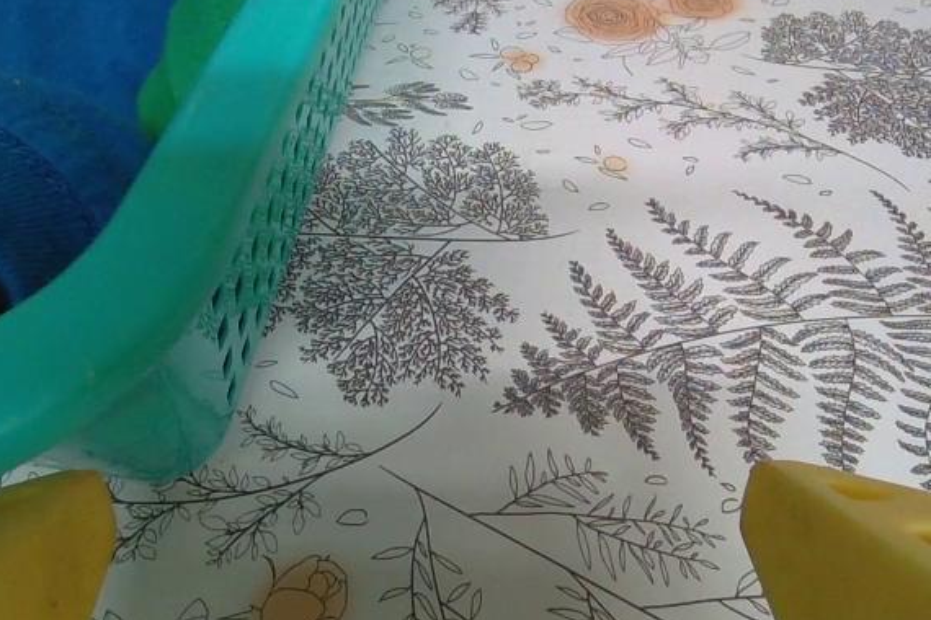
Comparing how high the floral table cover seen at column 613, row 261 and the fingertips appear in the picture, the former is higher.
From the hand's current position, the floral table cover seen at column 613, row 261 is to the right.
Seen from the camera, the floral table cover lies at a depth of 7.5 in.
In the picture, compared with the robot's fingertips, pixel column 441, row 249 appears higher.
